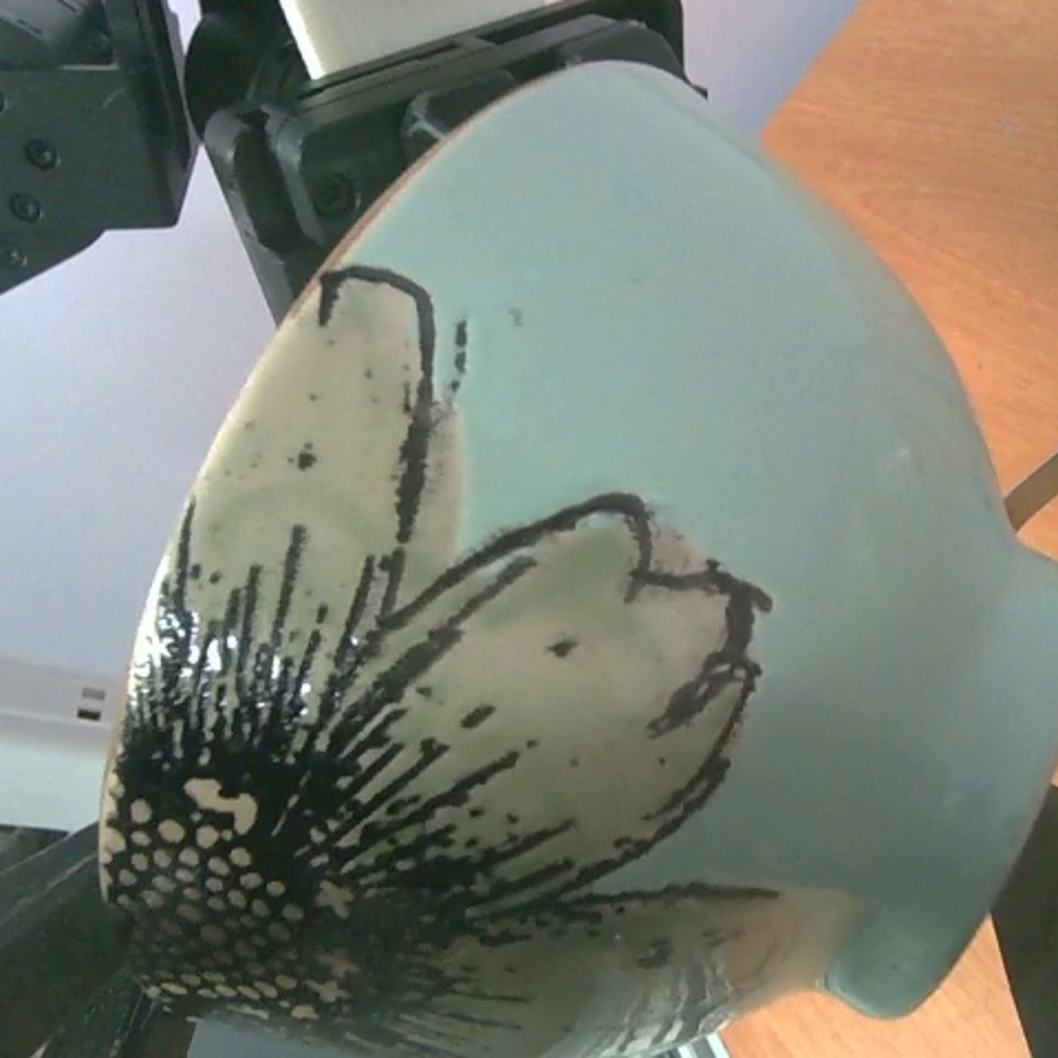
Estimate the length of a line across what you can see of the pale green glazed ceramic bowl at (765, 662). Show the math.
Physical size ≈ 7.4 cm
Edges: (214, 451), (1039, 797)
Size in the image = √((1039 − 214)² + (797 − 451)²) = 895 px
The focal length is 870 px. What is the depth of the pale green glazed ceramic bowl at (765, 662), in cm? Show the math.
Depth = focal length × physical size ÷ size in the image = 870 × 7.4 ÷ 895 = 7.2 cm
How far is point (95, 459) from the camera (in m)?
0.60
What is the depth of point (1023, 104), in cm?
43.8
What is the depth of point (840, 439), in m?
0.07
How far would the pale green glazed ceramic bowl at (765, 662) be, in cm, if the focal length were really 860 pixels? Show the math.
Depth = focal length × physical size ÷ size in the image = 860 × 7.4 ÷ 895 = 7.1 cm
